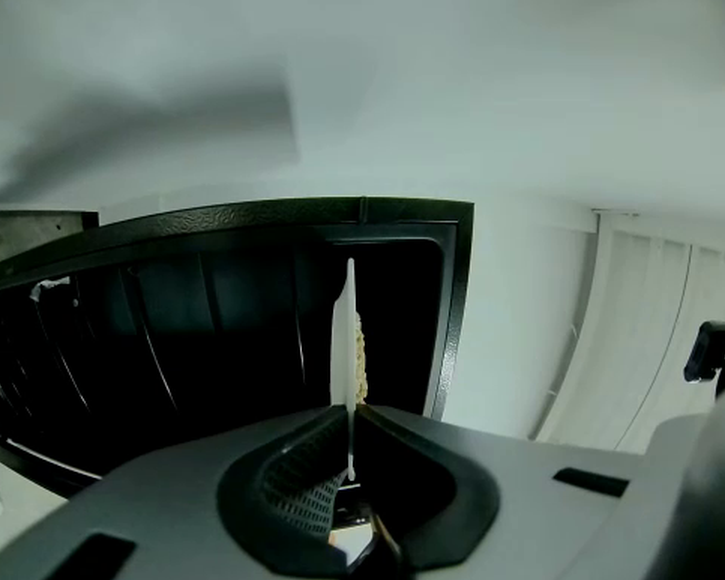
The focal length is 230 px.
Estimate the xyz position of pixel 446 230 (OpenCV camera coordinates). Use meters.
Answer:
(0.079, -0.056, 0.203)

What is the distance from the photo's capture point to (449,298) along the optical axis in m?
0.224

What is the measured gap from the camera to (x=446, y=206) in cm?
19.7

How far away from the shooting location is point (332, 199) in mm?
170

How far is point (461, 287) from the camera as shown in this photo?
0.224 metres

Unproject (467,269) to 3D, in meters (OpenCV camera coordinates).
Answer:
(0.107, -0.021, 0.220)

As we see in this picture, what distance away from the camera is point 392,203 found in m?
0.183

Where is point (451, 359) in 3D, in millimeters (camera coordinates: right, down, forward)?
(101, 78, 242)

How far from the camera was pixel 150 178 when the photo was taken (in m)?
0.134

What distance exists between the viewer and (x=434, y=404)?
25.1 cm

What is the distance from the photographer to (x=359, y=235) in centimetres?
18.4

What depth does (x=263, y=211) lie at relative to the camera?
0.160m
